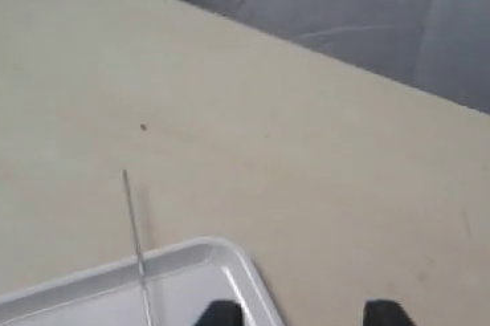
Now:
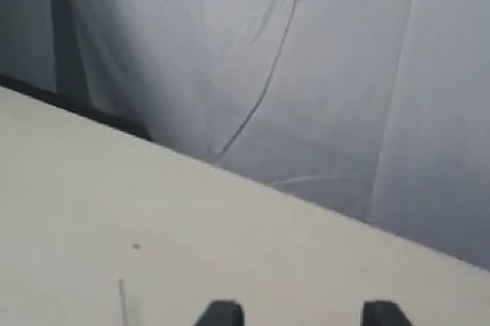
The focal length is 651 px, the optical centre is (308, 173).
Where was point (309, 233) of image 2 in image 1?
[347, 103]
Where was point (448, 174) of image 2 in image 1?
out of view
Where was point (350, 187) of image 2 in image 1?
[395, 38]
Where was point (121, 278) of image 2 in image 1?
[128, 168]
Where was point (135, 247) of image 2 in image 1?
[142, 128]
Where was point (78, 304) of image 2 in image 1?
[80, 202]
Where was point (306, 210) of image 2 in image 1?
[343, 73]
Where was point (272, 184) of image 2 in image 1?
[303, 36]
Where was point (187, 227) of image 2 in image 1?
[203, 100]
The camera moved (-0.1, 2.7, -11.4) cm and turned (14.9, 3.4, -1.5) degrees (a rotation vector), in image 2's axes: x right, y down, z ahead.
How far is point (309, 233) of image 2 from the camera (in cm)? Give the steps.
Match in image 1: (347, 103)
Lens distortion: small
With the camera's turn undone = (347, 103) rotated by (-14.9, -3.4, 1.5) degrees = (308, 274)
Disparity in y = 274 − 233 = 41 px
Pixels from centre = 274 − 173 = 101 px
Depth = (focal length × move down − pixels from centre × move ahead) ÷ disparity = (651 × 2.7 − 101 × (-11.4)) ÷ 41 = (1757.7 − (-1151.4)) ÷ 41 = 2909.1 ÷ 41 = 71.0 cm
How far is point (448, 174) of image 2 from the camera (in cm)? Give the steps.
Match in image 1: out of view, so can't triangulate
Estimated depth ≈ 80.1 cm
